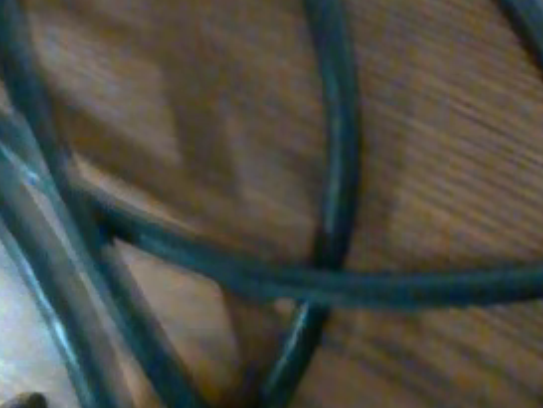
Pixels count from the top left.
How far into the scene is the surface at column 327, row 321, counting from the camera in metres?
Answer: About 0.105 m.
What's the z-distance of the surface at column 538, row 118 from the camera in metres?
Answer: About 0.102 m.
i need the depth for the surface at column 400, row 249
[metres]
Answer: About 0.104 m.
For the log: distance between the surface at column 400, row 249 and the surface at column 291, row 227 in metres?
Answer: About 0.018 m.
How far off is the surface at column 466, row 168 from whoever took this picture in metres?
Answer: About 0.103 m.
